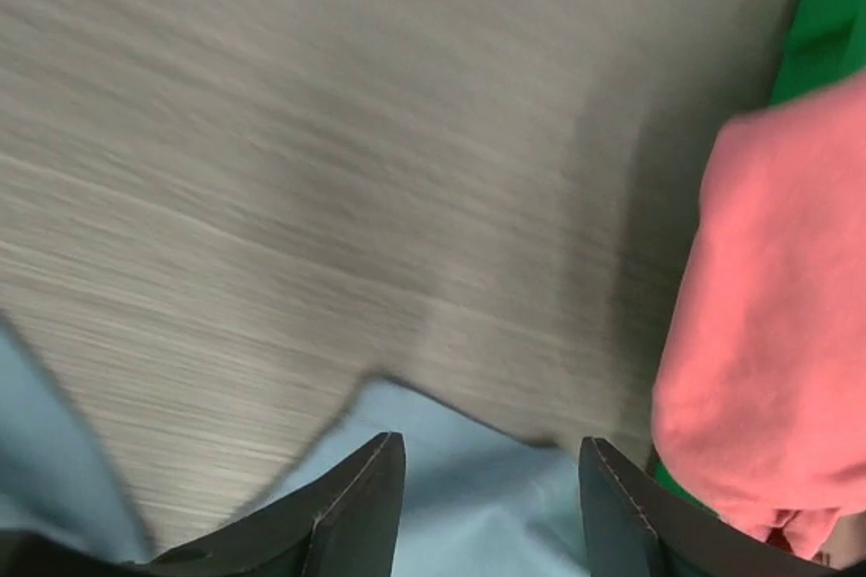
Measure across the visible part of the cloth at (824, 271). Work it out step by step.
Actual span: about 14.5 cm
Edges: (824, 90), (824, 540)
Apparent span = 540 - 90 = 450 px
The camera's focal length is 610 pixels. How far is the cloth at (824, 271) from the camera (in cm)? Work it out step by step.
Depth = focal length * actual span / apparent span = 610 * 14.5 / 450 = 19.7 cm
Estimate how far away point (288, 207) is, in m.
0.21
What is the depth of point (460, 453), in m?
0.25
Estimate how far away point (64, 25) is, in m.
0.18
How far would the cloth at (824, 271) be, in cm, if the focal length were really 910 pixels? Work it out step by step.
Depth = focal length * actual span / apparent span = 910 * 14.5 / 450 = 29.3 cm
